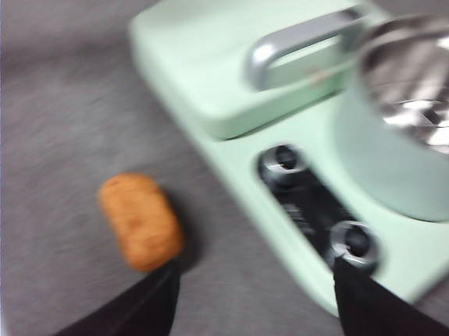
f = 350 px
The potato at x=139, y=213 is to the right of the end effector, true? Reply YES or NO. NO
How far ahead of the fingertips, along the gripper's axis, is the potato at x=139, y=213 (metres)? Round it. About 0.15 m along the axis.
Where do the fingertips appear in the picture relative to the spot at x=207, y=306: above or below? In the picture, the fingertips are above the spot at x=207, y=306.
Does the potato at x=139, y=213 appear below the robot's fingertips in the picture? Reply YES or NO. NO.
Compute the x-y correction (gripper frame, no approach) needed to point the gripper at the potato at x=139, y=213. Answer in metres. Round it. Shift 0.09 m to the left and 0.05 m down.
